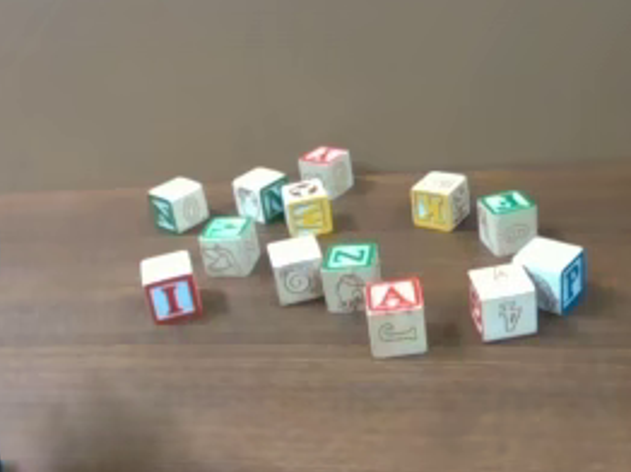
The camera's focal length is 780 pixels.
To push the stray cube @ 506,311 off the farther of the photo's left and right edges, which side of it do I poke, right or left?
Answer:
right
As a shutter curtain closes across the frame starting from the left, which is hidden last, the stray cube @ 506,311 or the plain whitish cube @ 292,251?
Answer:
the stray cube
